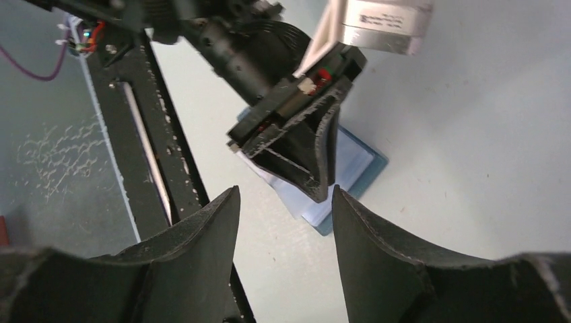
<question>Please determine how far apart the surface at [62, 102] and the surface at [328, 106] are. (Unit: cm)</question>
<answer>53.1 cm</answer>
<question>distance from camera to the surface at [548, 83]? (Unit: cm)</question>
<answer>24.4 cm</answer>
<question>Depth reading at the surface at [126, 240]? (Unit: cm)</question>
<answer>42.7 cm</answer>
